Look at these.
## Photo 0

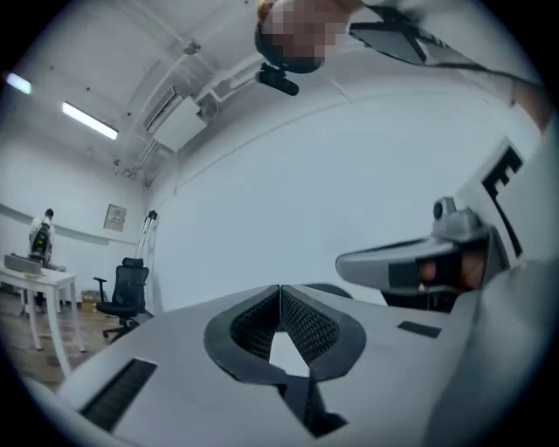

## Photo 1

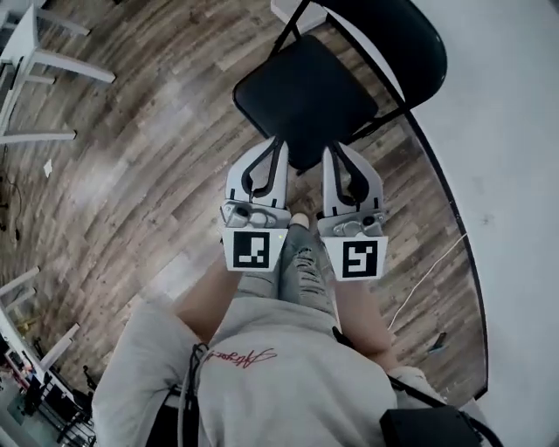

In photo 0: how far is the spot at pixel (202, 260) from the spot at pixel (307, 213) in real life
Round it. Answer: Approx. 1.2 m
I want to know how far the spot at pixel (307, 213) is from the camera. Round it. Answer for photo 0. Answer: Approx. 0.9 m
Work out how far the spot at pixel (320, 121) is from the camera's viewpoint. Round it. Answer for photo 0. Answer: Approx. 1.0 m
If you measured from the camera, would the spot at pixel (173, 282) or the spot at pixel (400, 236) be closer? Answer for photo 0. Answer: The spot at pixel (400, 236)
